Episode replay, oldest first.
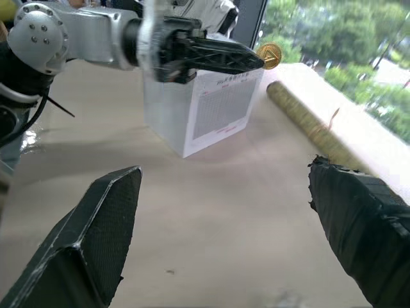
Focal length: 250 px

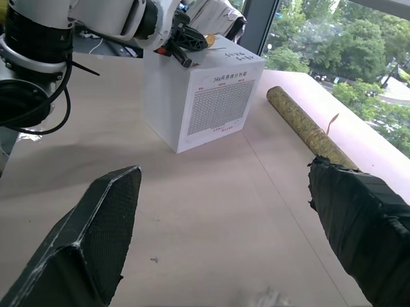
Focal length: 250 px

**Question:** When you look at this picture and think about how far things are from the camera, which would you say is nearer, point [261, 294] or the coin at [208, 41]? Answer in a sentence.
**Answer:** Point [261, 294] is in front.

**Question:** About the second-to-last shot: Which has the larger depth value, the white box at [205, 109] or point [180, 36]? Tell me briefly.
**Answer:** The white box at [205, 109], I'd say.

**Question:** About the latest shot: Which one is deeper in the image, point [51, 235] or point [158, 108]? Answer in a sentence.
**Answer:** Point [158, 108] is the more distant one.

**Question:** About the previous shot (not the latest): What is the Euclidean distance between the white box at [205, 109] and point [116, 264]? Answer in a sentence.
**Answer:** It comes to 0.316 meters.

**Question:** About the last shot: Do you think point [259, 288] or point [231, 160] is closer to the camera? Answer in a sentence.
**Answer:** Point [259, 288] is closer.

